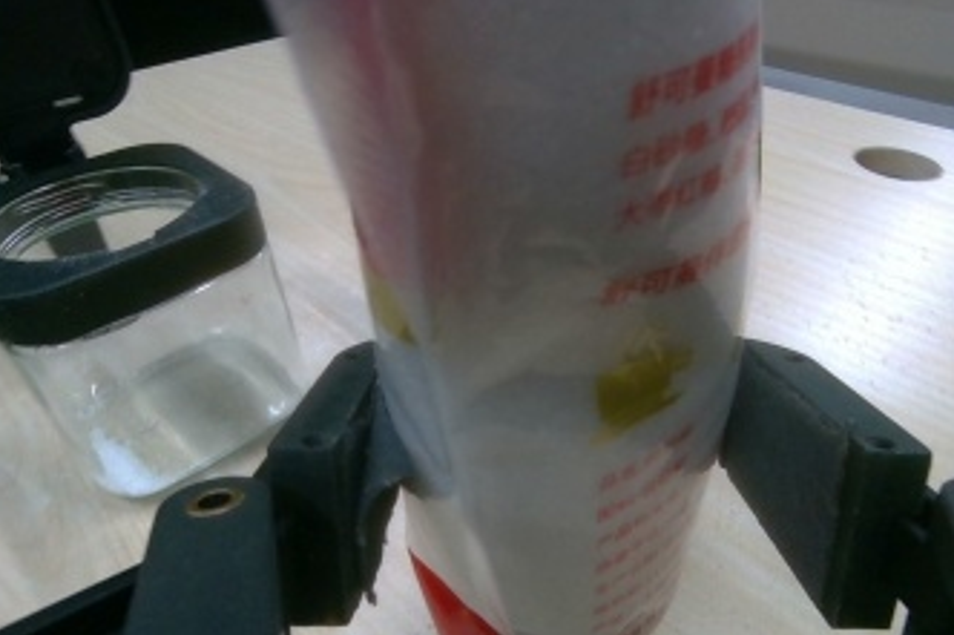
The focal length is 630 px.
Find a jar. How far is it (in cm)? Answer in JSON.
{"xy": [104, 257], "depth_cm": 15.1}
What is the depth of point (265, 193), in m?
0.356
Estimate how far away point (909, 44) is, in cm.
112.5
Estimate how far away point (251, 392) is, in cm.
20.0
